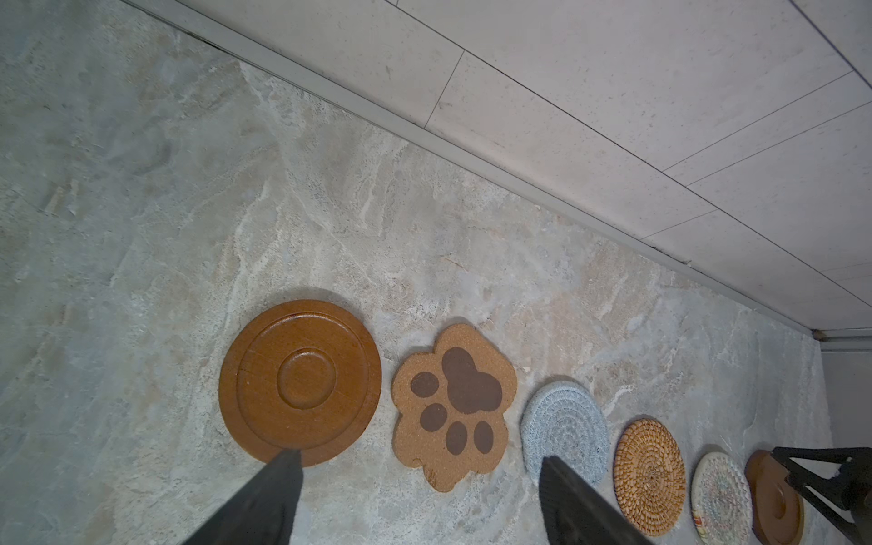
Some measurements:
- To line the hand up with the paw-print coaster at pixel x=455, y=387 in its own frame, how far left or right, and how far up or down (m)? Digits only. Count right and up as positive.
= (0.027, -0.106)
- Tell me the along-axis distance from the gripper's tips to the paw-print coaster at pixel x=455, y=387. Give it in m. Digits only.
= 0.137
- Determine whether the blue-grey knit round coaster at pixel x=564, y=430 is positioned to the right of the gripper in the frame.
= yes
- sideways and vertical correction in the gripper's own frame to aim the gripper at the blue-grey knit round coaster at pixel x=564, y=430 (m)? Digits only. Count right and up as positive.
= (0.137, -0.166)
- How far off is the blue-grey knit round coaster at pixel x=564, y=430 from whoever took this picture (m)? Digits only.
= 0.299
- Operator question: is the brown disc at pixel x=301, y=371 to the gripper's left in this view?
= yes
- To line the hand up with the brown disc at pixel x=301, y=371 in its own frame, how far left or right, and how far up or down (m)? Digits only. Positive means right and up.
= (-0.090, -0.066)
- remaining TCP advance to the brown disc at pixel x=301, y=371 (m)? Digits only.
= 0.110
